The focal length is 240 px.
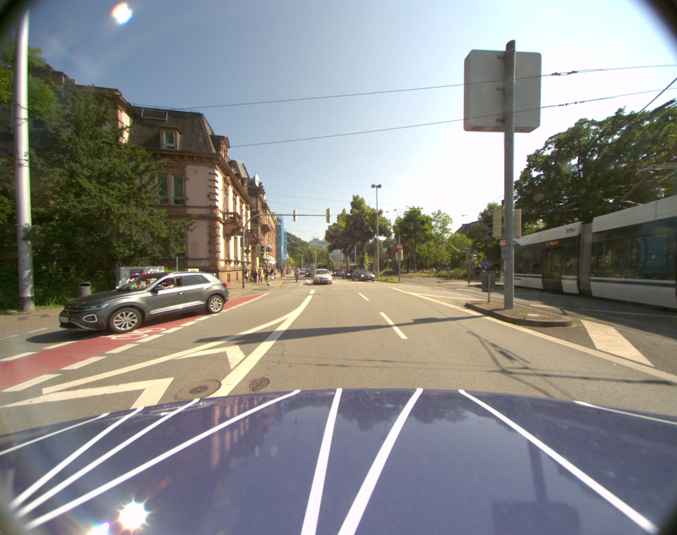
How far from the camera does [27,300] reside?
9.35 metres

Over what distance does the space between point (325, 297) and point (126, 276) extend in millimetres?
10397

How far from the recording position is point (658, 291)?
7544 millimetres

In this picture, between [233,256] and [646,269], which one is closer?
[646,269]

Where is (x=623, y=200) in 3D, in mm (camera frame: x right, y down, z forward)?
(27633, -6779, 23190)

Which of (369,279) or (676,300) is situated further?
(369,279)

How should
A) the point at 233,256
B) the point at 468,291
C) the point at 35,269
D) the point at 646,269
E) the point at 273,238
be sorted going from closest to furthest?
the point at 646,269 < the point at 35,269 < the point at 468,291 < the point at 233,256 < the point at 273,238

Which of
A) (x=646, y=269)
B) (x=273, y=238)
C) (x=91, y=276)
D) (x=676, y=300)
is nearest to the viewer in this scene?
(x=676, y=300)

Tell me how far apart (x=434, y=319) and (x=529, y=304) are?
634 cm

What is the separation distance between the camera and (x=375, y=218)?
3587 centimetres

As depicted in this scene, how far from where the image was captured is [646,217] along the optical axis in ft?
26.3

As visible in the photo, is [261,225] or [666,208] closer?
[666,208]

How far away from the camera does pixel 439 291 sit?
58.0 feet

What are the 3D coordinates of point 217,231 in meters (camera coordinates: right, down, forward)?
(-9.34, -2.91, 18.14)

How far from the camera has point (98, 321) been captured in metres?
5.71

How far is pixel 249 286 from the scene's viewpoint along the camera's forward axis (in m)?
21.5

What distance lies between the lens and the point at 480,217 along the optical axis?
2336 inches

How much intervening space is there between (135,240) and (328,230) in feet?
121

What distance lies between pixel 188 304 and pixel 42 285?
9.08 metres

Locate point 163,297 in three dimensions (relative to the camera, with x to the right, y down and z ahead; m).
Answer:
(-5.04, 0.79, 6.77)

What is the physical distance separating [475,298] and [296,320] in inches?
431

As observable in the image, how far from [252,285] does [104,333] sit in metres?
16.8

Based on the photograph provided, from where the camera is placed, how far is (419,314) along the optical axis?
9.00 metres
